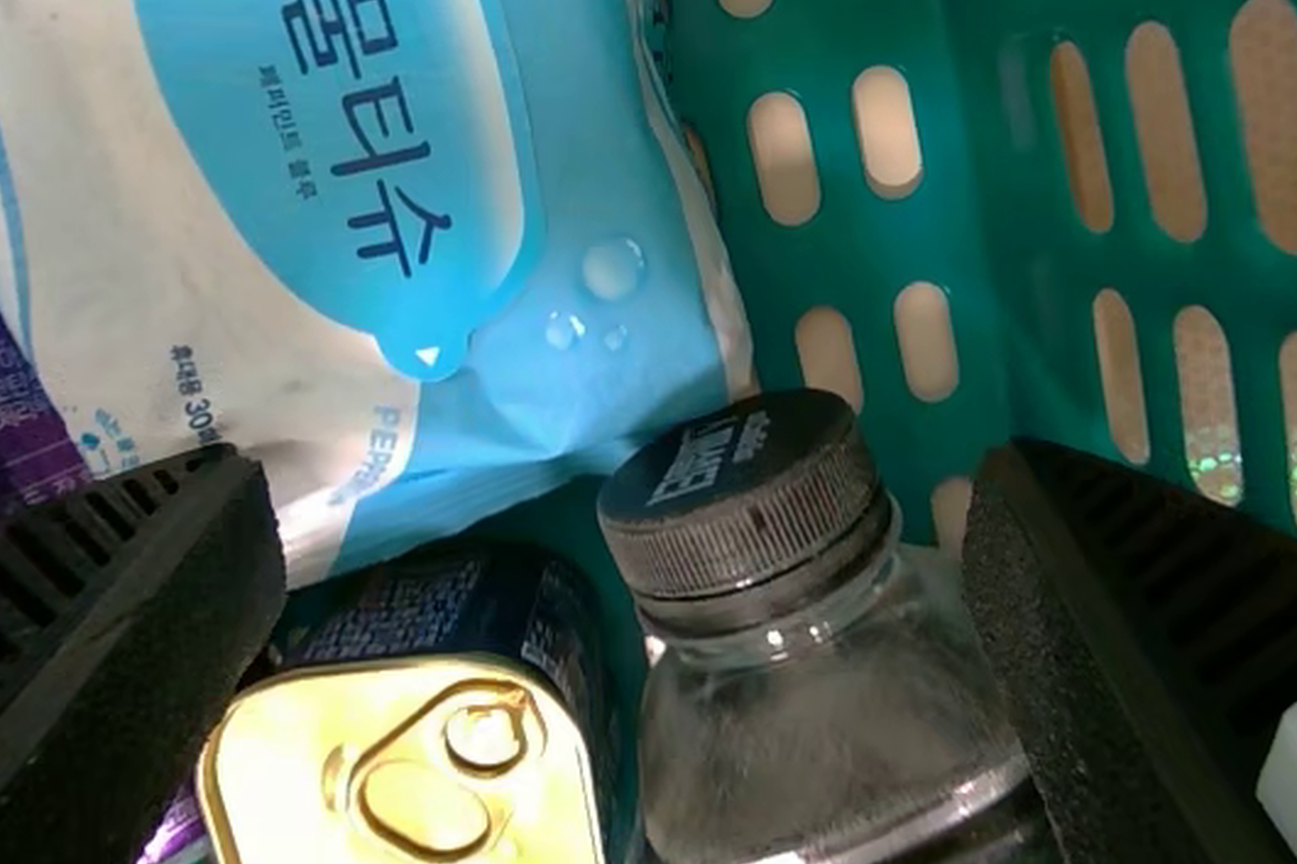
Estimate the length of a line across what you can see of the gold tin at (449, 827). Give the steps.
Physical size ≈ 5.7 cm
Edge pixels: (215, 845), (596, 816)
Size in pixels = √((596 - 215)² + (845 - 816)²) = 382 px
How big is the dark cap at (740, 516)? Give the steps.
Physical size ≈ 3.8 cm
Edge pixels: (621, 568), (873, 460)
Size in pixels = √((873 - 621)² + (568 - 460)²) = 274 px
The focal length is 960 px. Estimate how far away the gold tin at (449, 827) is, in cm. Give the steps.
Depth = focal length · physical size / size in pixels = 960 · 5.7 / 382 = 14.3 cm
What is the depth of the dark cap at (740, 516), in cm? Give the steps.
Depth = focal length · physical size / size in pixels = 960 · 3.8 / 274 = 13.3 cm
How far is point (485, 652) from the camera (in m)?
0.137
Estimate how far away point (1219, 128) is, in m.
0.105
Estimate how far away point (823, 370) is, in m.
0.174
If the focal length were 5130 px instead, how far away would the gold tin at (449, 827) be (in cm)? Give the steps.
Depth = focal length · physical size / size in pixels = 5130 · 5.7 / 382 = 76.5 cm
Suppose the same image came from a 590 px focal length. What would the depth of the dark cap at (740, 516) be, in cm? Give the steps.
Depth = focal length · physical size / size in pixels = 590 · 3.8 / 274 = 8.2 cm
